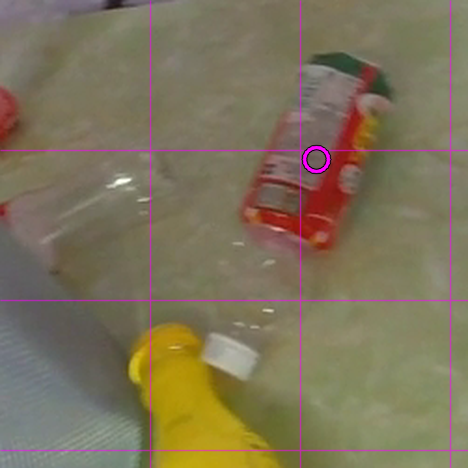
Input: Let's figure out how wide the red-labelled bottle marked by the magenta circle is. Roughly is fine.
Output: 6 cm
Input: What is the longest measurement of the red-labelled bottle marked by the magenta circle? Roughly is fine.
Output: 21 cm
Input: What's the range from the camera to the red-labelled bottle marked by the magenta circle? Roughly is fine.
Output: 43 cm
